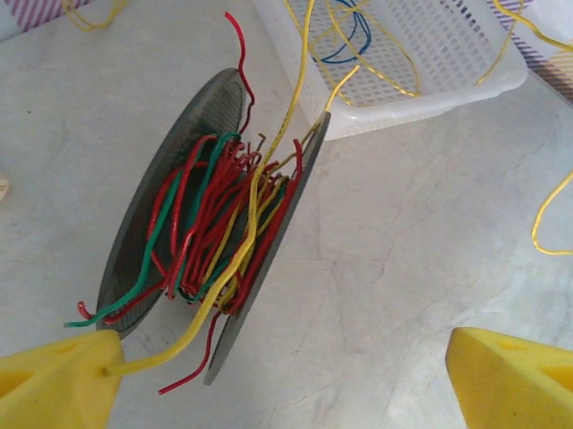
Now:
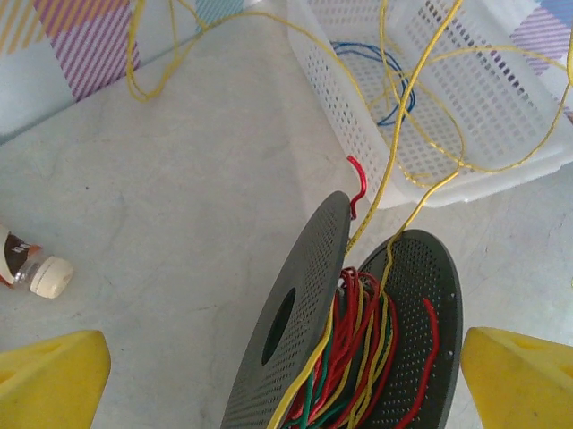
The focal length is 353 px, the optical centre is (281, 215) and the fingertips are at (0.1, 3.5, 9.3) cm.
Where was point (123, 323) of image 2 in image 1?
[57, 235]
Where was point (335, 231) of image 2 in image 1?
[203, 92]
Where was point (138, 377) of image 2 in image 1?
[68, 283]
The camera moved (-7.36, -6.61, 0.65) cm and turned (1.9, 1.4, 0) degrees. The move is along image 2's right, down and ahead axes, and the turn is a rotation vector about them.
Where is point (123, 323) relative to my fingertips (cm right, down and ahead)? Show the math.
Same point in image 1: (57, 235)
Lens distortion: small
Corrected for the turn = (57, 235) rotated by (-1.9, -1.4, 0) degrees = (44, 247)
Disparity in x = 44 - 123 = -79 px
Pixels from centre = 44 - 281 = -237 px
Depth = (focal length · move right - pixels from centre · move ahead) / disparity = (353 · (-7.36) - (-237) · 0.65) / (-79) = (-2598.08 - (-154.05)) / (-79) = -2444.03 / (-79) = 30.9 cm
Right of the camera ≈ -14.0 cm
Down from the camera ≈ 9.6 cm
From the fingertips = (right, down, depth) - fingertips = (-14.0, 9.6, 30.9) - (0.1, 3.5, 9.3) = (-14.1, 6.1, 21.6) cm
Between the fingers? no
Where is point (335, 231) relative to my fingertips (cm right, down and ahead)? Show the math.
Same point in image 1: (203, 92)
Lens distortion: small
Corrected for the turn = (203, 92) rotated by (-1.9, -1.4, 0) degrees = (195, 104)
Disparity in x = 195 - 335 = -140 px
Pixels from centre = 195 - 281 = -86 px
Depth = (focal length · move right - pixels from centre · move ahead) / disparity = (353 · (-7.36) - (-86) · 0.65) / (-140) = (-2598.08 - (-55.9)) / (-140) = -2542.18 / (-140) = 18.2 cm
Right of the camera = (x - centre x) · depth / focal length = (335 - 281) · 18.2 / 353 = 2.8 cm
Down from the camera = (y - centre y) · depth / focal length = (231 - 215) · 18.2 / 353 = 0.8 cm
From the fingertips = (right, down, depth) - fingertips = (2.8, 0.8, 18.2) - (0.1, 3.5, 9.3) = (2.7, -2.7, 8.9) cm
Between the fingers? no
